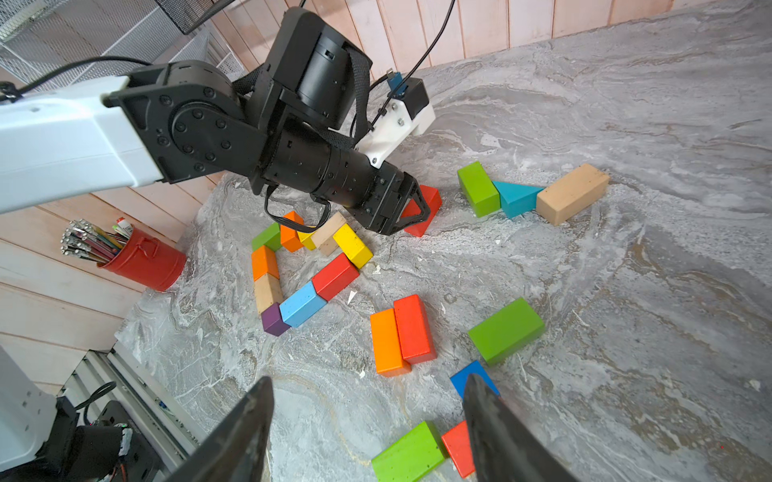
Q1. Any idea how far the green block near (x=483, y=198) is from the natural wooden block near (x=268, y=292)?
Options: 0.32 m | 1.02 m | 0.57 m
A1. 0.32 m

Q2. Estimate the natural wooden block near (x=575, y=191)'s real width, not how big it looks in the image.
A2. 0.04 m

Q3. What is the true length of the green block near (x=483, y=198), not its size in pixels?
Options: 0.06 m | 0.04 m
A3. 0.06 m

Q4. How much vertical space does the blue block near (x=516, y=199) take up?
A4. 0.03 m

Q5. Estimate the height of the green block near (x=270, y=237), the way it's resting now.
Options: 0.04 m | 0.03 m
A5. 0.03 m

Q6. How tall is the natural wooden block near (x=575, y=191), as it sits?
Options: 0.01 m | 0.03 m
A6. 0.03 m

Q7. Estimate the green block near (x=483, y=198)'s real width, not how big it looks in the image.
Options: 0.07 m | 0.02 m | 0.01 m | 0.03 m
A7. 0.03 m

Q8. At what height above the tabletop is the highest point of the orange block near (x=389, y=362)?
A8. 0.03 m

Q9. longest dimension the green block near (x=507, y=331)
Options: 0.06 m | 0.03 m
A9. 0.06 m

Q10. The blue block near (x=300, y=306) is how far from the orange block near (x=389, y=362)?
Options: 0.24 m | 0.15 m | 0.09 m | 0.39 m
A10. 0.15 m

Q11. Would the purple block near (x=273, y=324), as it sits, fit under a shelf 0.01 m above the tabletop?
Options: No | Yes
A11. No

